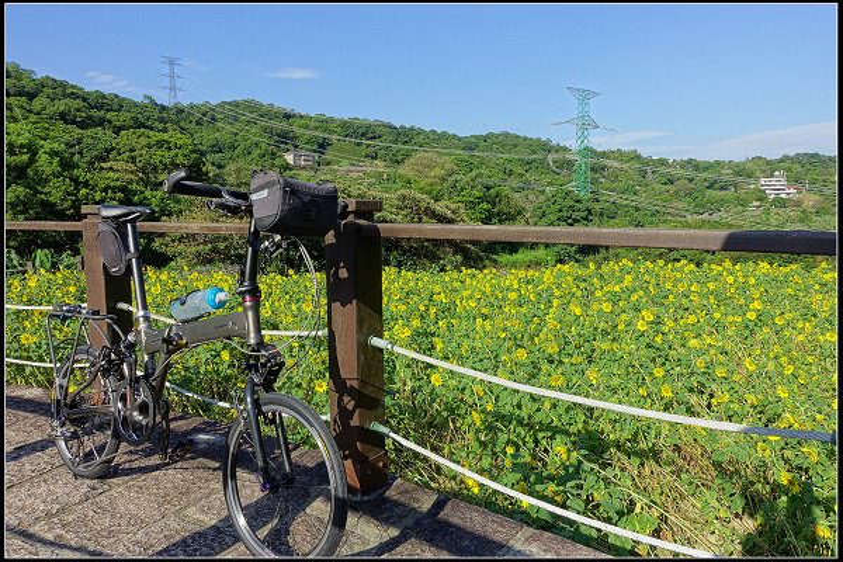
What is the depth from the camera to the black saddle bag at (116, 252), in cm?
258.0
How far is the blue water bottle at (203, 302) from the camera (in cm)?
228.9
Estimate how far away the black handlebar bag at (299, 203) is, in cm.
193.6
